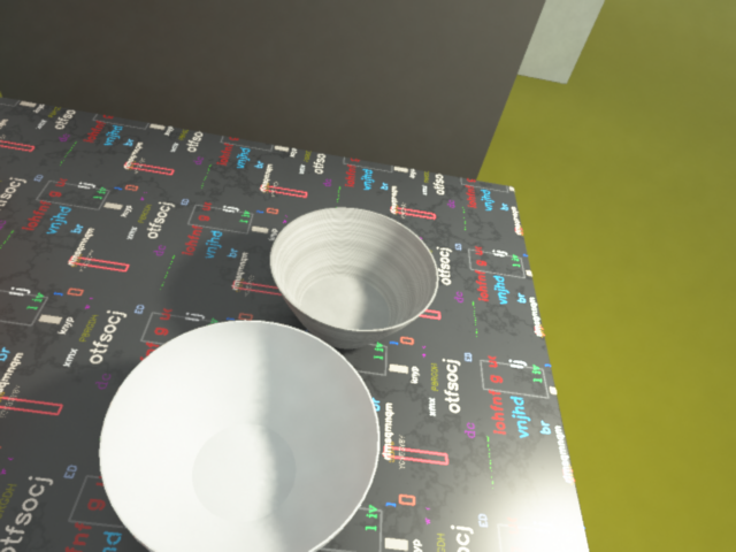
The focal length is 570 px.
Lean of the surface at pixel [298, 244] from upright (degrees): 24
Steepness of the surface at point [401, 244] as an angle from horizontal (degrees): 67
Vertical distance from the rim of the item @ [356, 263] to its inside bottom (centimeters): 7.2
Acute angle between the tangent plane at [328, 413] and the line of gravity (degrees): 45
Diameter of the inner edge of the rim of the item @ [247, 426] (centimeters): 20.1
